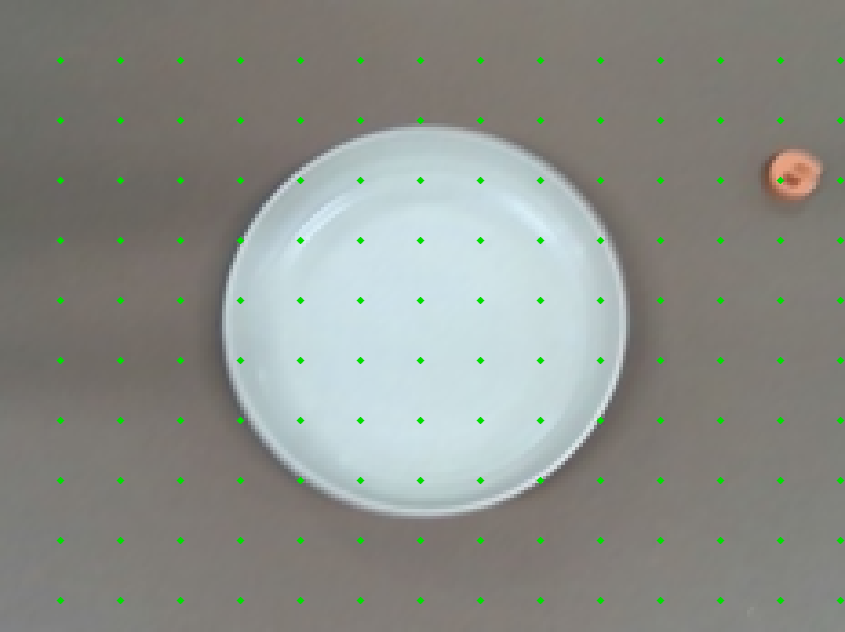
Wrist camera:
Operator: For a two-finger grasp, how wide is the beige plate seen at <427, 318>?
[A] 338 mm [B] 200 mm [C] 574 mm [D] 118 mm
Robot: B
